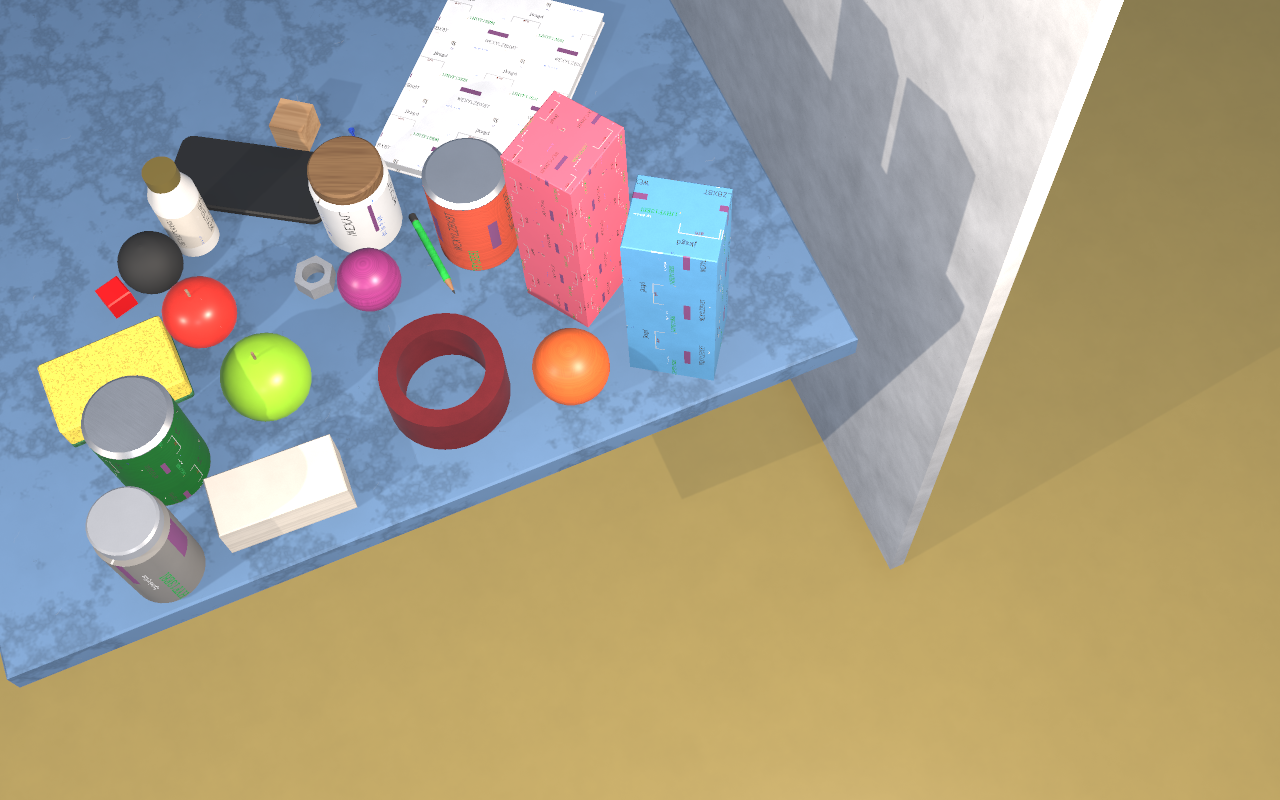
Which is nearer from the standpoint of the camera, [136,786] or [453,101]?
[453,101]

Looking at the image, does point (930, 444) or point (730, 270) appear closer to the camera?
point (730, 270)

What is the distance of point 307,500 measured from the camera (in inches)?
48.20

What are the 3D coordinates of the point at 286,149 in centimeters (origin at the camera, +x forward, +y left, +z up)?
(141.4, 33.5, 23.8)

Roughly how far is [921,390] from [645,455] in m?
0.576

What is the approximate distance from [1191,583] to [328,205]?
129.1cm

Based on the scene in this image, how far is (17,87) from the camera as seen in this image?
1466mm

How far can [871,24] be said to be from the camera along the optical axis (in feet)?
4.456

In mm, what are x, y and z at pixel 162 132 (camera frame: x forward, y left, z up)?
(1437, 460, 258)

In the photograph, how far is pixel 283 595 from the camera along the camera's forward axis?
2.026 meters

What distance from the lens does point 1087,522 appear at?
6.673 ft

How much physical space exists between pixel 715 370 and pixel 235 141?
51.6cm

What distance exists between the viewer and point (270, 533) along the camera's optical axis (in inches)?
49.01

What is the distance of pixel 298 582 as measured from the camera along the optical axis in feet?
6.671

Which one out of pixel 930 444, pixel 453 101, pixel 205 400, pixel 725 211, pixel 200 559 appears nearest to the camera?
pixel 725 211

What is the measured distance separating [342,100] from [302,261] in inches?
7.55

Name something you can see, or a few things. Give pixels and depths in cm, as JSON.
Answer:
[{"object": "block", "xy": [279, 493], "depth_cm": 122.8}]

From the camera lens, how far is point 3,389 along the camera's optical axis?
4.343 ft
